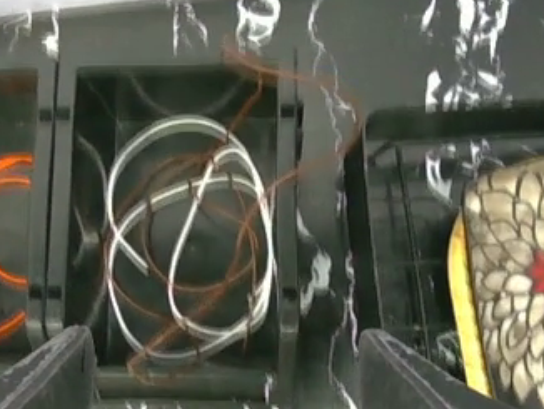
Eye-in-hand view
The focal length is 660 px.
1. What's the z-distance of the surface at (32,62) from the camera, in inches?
13.0 in
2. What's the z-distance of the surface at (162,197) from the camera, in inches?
15.2 in
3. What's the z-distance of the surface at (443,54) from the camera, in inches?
16.3 in
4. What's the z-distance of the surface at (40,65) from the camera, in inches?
13.0 in
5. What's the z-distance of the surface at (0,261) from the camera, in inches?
15.2 in
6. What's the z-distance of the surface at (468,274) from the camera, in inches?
13.2 in
